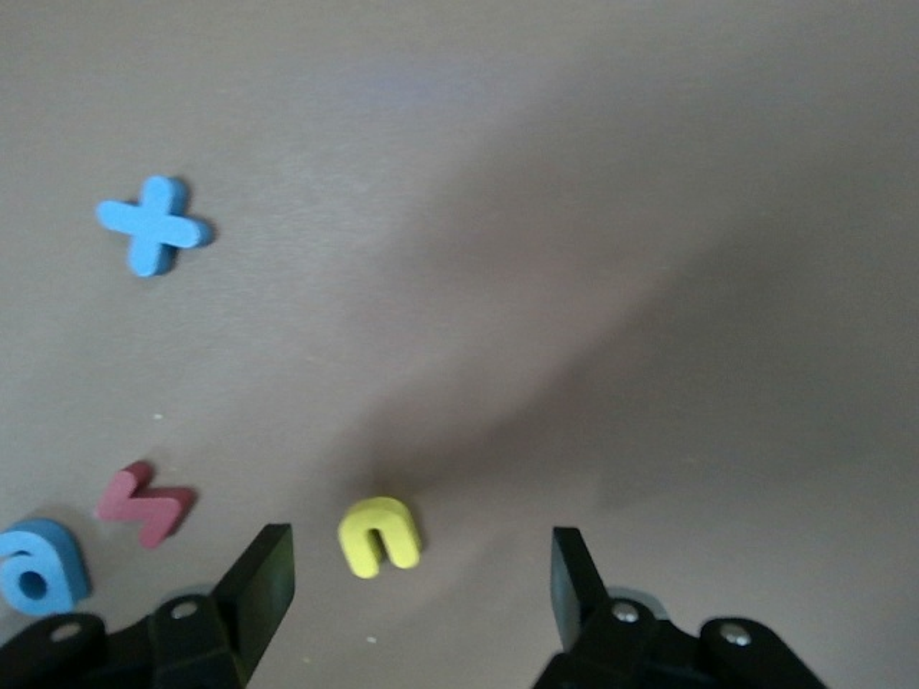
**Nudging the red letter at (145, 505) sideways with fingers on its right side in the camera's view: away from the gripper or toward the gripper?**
Away from the gripper

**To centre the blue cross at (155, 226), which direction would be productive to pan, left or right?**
Left

